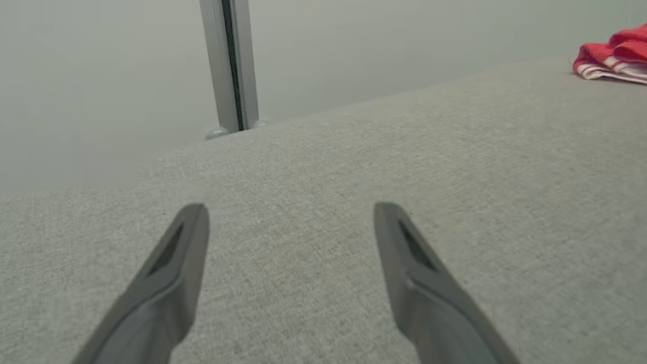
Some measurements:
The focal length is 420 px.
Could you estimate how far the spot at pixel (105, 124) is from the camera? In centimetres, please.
57.0
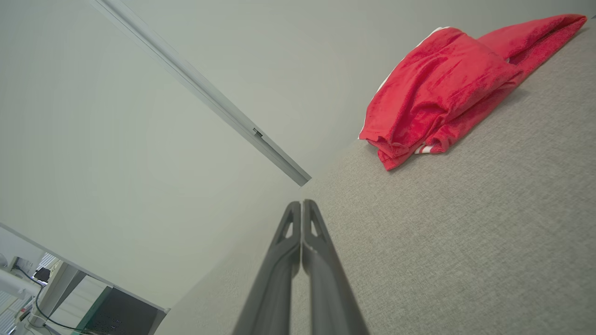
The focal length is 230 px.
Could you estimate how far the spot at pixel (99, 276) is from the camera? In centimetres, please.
104.2
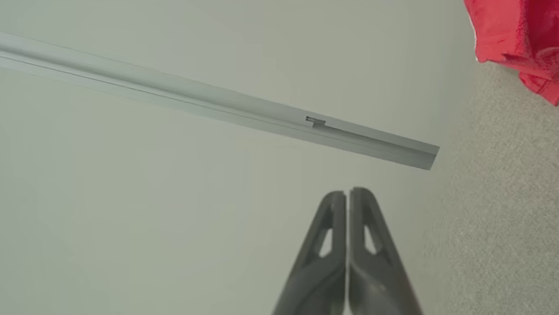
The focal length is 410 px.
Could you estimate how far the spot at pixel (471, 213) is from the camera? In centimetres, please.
30.3
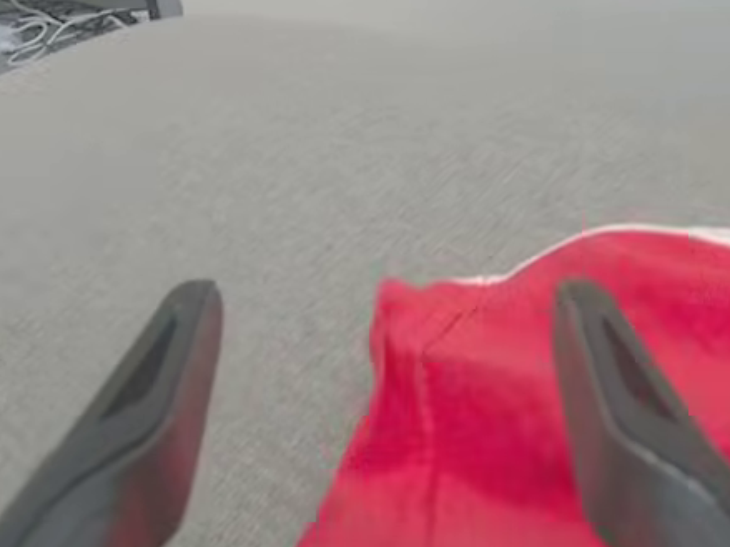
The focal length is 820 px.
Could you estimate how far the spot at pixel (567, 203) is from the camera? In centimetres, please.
29.5
